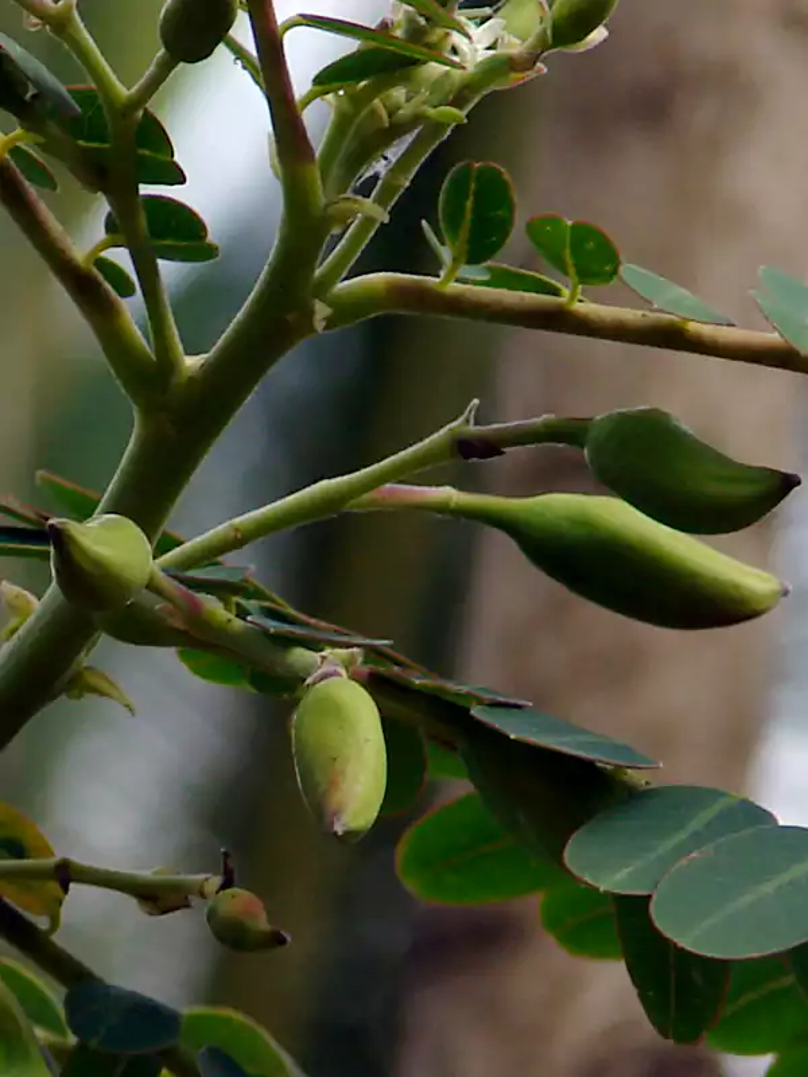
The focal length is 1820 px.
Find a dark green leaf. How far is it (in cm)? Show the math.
Location: (656, 836)
Endpoints: (567, 866), (750, 801)
Apparent span = √((750 - 567)² + (866 - 801)²) = 194 px
Physical span ≈ 2.3 cm
Distance = focal length × physical span / apparent span = 1820 × 2.3 / 194 = 21.6 cm
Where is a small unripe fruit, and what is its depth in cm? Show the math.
Location: (340, 757)
Endpoints: (333, 676), (349, 840)
Apparent span = √((349 - 333)² + (840 - 676)²) = 165 px
Physical span ≈ 1.9 cm
Distance = focal length × physical span / apparent span = 1820 × 1.9 / 165 = 21.0 cm
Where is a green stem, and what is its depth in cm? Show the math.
Location: (372, 478)
Endpoints: (158, 563), (586, 422)
Apparent span = √((586 - 158)² + (563 - 422)²) = 451 px
Physical span ≈ 5.7 cm
Distance = focal length × physical span / apparent span = 1820 × 5.7 / 451 = 23.0 cm
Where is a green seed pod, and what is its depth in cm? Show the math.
Location: (628, 559)
Endpoints: (453, 497), (768, 610)
Apparent span = √((768 - 453)² + (610 - 497)²) = 335 px
Physical span ≈ 4.0 cm
Distance = focal length × physical span / apparent span = 1820 × 4.0 / 335 = 21.7 cm
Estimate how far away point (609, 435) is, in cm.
21.6
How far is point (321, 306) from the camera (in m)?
0.220
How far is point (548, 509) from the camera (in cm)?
22.7
